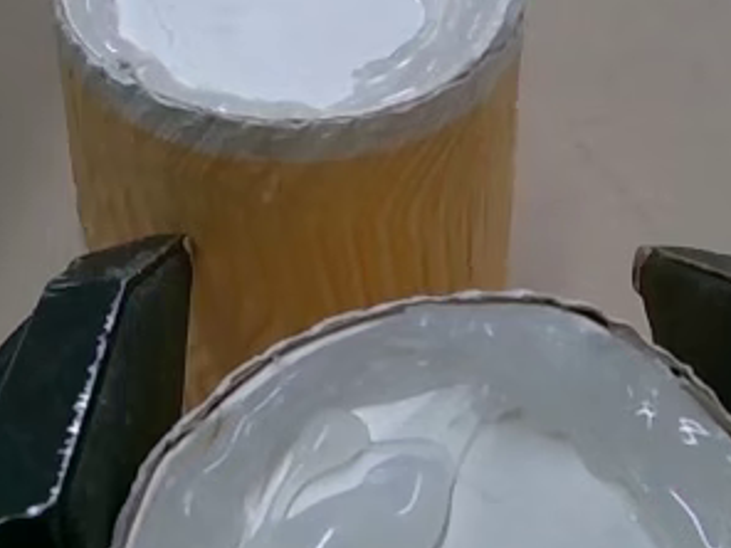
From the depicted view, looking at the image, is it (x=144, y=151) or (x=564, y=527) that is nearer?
(x=564, y=527)

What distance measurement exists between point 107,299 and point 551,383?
0.039m

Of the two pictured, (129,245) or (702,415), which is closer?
(702,415)

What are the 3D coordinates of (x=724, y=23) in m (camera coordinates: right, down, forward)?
(0.086, -0.060, 0.230)

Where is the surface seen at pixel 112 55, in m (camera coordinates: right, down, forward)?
(-0.026, -0.023, 0.100)

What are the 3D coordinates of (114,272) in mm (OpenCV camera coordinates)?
(-24, 0, 93)

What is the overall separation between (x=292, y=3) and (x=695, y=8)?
0.516ft

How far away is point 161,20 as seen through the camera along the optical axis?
104 mm

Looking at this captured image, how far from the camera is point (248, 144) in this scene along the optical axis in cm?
9.6

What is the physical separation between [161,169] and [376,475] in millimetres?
44

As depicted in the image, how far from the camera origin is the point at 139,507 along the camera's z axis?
7.2 centimetres

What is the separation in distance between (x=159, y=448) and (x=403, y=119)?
0.137 feet

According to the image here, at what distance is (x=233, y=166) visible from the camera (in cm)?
9.8

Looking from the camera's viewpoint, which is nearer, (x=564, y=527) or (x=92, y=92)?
(x=564, y=527)

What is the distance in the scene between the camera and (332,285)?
0.112 meters

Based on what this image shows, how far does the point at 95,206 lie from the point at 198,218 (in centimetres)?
2.0

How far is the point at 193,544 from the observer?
0.070 meters

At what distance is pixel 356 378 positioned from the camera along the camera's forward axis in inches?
3.16

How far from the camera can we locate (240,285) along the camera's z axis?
0.112 metres

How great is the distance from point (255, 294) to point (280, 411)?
3.6cm

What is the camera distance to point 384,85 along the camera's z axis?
9.9 centimetres
